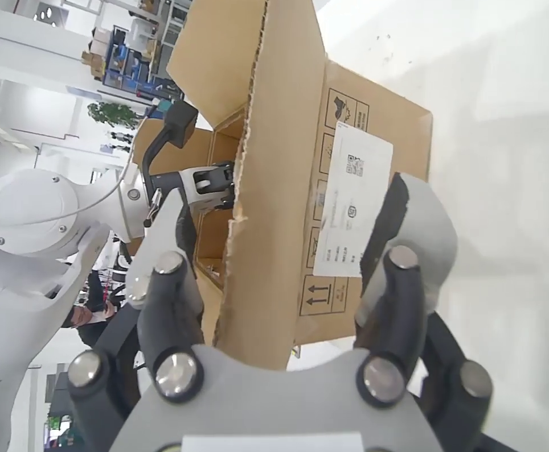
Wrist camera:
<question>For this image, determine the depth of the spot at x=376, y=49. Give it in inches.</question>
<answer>13.9 in</answer>
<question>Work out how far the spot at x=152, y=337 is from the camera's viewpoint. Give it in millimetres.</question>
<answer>73 mm</answer>
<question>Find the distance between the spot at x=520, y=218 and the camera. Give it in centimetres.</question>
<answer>20.9 cm</answer>
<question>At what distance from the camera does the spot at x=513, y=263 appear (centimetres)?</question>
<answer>21.3 cm</answer>
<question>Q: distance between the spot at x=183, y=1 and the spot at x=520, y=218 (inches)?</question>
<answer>214.0 in</answer>
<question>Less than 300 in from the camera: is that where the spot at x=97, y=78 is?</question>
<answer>yes</answer>
